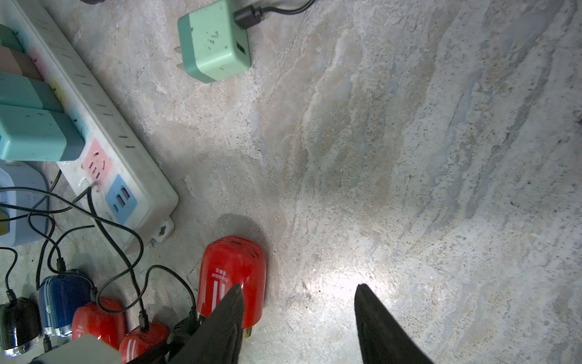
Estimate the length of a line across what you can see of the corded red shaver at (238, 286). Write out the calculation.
Physical size ~ 5.1 cm
Endpoints: (199, 282), (264, 289)
Apparent size = sqrt((264 - 199)**2 + (289 - 282)**2) = 65 px
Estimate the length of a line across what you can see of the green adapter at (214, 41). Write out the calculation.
Physical size ~ 5.2 cm
Endpoints: (181, 56), (245, 29)
Apparent size = sqrt((245 - 181)**2 + (56 - 29)**2) = 69 px
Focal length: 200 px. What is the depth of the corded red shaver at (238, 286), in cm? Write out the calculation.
Distance from the camera = focal length * physical size / apparent size = 200 * 5.1 / 65 = 15.7 cm
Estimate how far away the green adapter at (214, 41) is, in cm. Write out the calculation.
Distance from the camera = focal length * physical size / apparent size = 200 * 5.2 / 69 = 15.1 cm
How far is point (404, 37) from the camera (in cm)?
13.4
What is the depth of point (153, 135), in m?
0.208
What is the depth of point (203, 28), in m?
0.151
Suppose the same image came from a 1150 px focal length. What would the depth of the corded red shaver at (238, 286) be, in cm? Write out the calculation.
Distance from the camera = focal length * physical size / apparent size = 1150 * 5.1 / 65 = 90.2 cm
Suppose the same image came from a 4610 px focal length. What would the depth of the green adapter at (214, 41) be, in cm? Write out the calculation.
Distance from the camera = focal length * physical size / apparent size = 4610 * 5.2 / 69 = 347.4 cm
